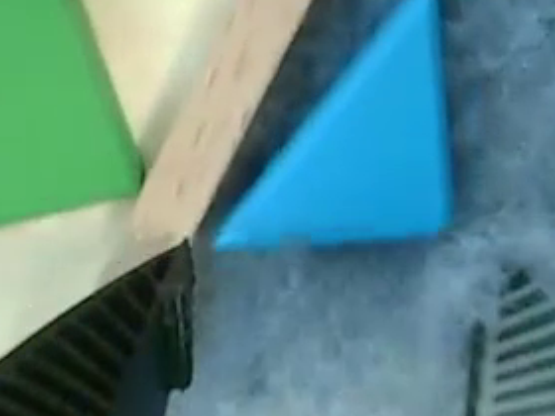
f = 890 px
Q1. What depth would a depth sensor at the camera report for point [397, 58], in cm? Answer in JSON.
A1. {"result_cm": 11.6}

Q2. Pick the farther one: point [518, 339] or point [373, 331]. Answer in JSON.
A2. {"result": "point [373, 331]"}

Q3. Please compute the straight-line distance between point [397, 58] and point [518, 339]. Answer in cm. Answer in JSON.
A3. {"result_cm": 3.8}

Q4. Depth of point [337, 145] from the viewer, in cm? Answer in JSON.
A4. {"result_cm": 12.2}

Q5. Determine the distance from point [421, 32] to point [391, 125]. Answer in cm. Answer in JSON.
A5. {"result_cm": 1.3}

